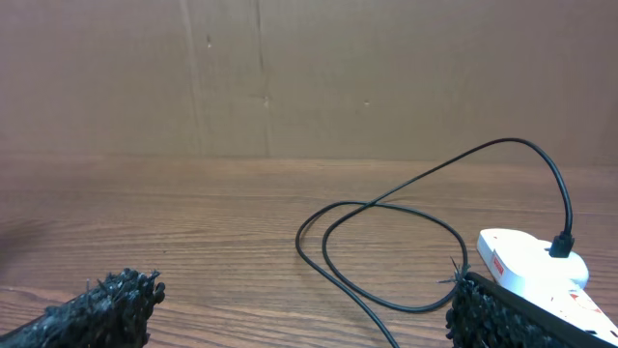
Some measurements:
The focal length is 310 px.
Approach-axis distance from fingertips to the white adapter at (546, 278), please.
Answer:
Roughly 13 centimetres
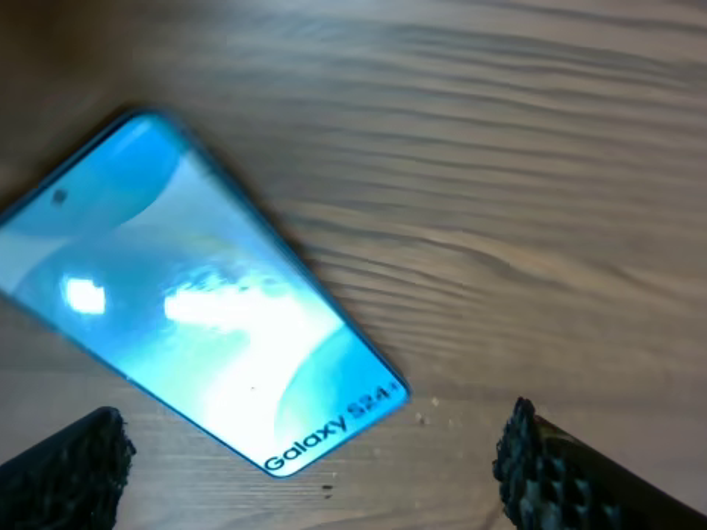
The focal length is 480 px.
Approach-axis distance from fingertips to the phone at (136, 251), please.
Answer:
Roughly 6 centimetres
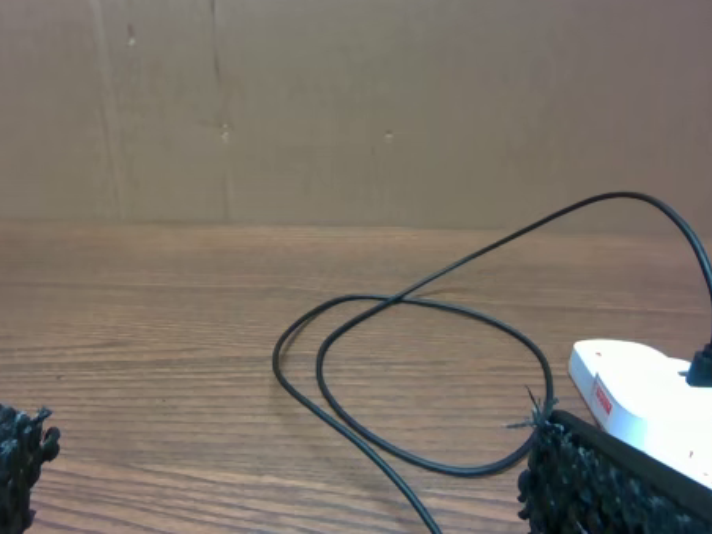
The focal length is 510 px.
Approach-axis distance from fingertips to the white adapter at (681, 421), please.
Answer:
Roughly 13 centimetres
